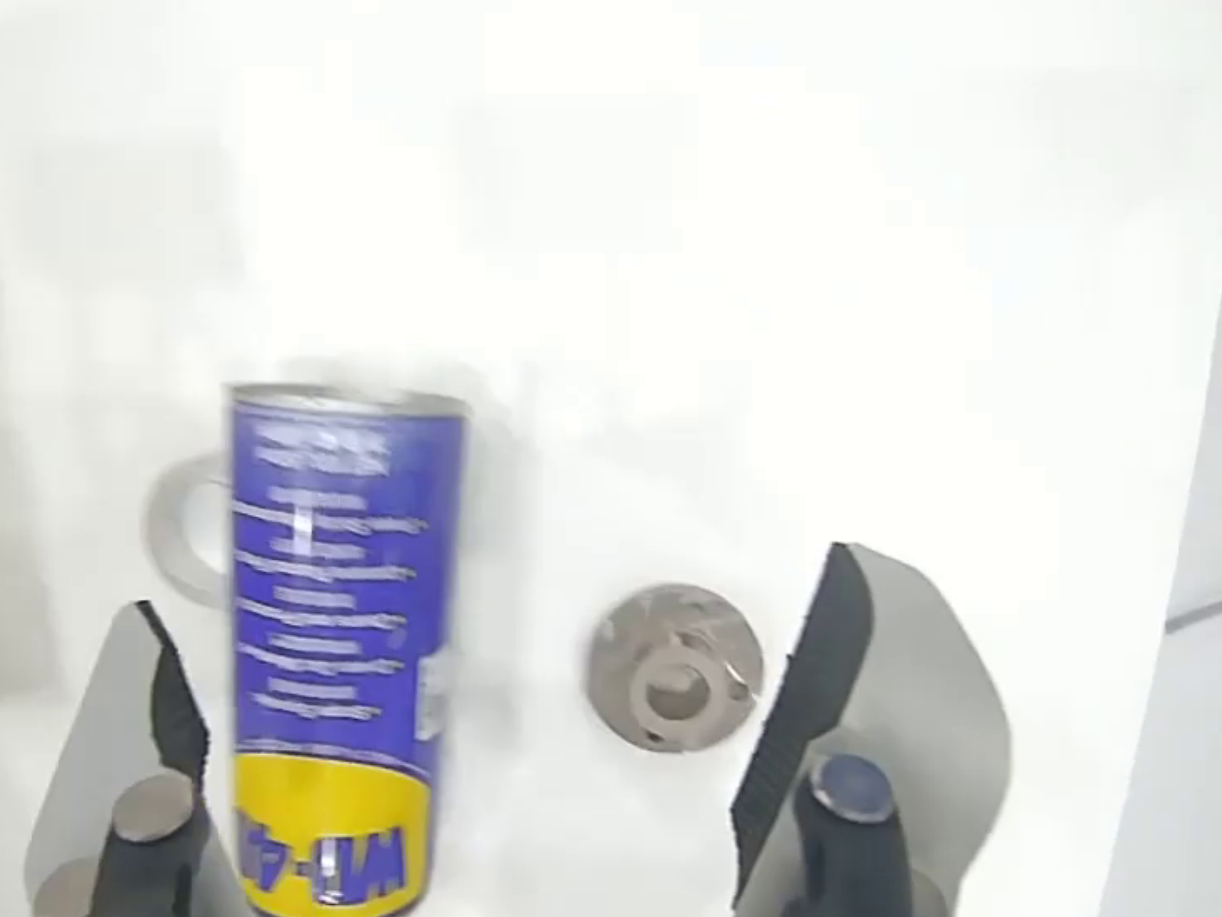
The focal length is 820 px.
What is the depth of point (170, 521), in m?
0.27
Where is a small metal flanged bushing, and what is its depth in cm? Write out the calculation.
Location: (676, 659)
Opposite edges: (587, 667), (762, 667)
Apparent span = 762 − 587 = 175 px
Real span ≈ 5.4 cm
Depth = focal length × real span ÷ apparent span = 820 × 5.4 ÷ 175 = 25.3 cm
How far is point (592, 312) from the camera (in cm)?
24.4
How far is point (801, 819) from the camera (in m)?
0.08
